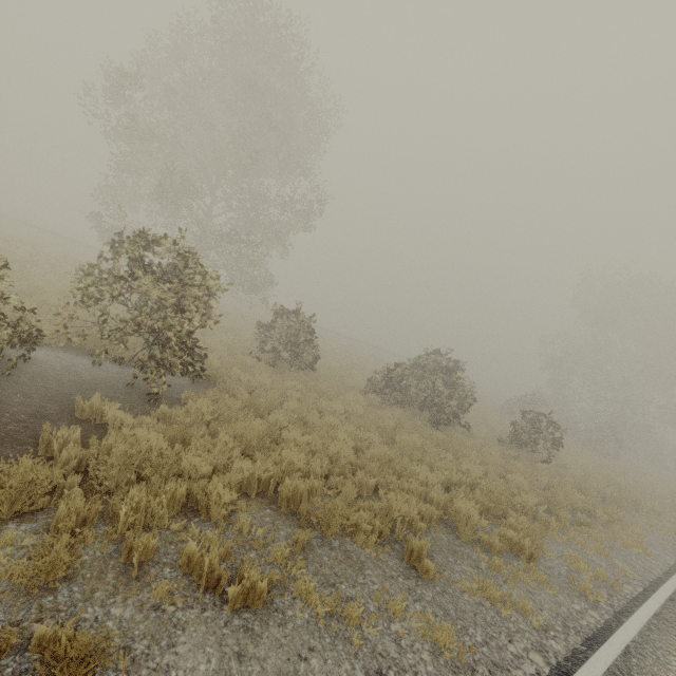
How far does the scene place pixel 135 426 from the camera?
580 centimetres

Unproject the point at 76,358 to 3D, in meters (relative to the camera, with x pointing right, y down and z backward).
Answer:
(-6.53, 0.51, -8.44)

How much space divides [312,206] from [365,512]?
822 inches

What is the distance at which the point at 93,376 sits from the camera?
779 cm

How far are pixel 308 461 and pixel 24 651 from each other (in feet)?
16.0

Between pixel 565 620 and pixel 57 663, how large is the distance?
21.2 feet

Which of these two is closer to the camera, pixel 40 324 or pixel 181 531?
pixel 181 531

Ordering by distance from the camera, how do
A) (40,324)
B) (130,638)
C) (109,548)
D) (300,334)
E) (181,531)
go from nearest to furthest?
(130,638) → (109,548) → (181,531) → (40,324) → (300,334)

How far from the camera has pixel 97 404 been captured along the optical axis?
235 inches

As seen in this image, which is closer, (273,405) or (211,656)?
(211,656)

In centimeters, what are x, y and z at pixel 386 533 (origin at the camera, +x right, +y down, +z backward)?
(76, 309, -532)

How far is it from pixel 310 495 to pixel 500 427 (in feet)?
59.9

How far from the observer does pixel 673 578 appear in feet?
26.6

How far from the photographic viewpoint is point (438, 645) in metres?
3.85

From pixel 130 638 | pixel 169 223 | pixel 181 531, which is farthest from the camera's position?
pixel 169 223

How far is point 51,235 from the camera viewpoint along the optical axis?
30.8 m

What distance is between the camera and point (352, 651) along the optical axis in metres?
3.43

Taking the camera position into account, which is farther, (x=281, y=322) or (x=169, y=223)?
(x=169, y=223)

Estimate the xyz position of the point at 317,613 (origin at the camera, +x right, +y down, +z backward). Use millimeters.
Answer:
(-225, 3011, -3699)

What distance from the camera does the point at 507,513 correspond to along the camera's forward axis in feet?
27.5

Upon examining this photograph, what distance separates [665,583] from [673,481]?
28.8 metres

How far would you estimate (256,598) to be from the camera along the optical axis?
11.3 feet
